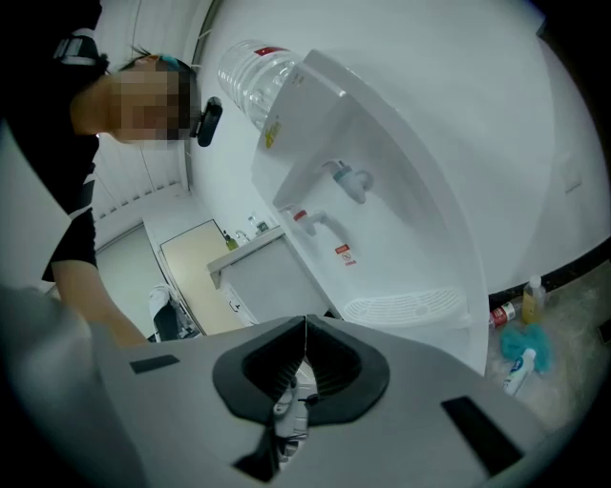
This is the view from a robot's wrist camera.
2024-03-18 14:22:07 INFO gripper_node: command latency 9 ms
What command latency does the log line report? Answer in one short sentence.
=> The reported command latency is 9 ms.
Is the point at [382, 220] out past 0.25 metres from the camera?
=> no
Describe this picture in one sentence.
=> A fisheye view, turned on its side, shows a gripper in front of a white water dispenser in a white-walled room, with a person whose face is blurred standing to the left.
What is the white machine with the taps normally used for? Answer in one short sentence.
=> It is used for dispensing drinking water.
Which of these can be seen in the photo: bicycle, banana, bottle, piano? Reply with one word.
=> Bottle
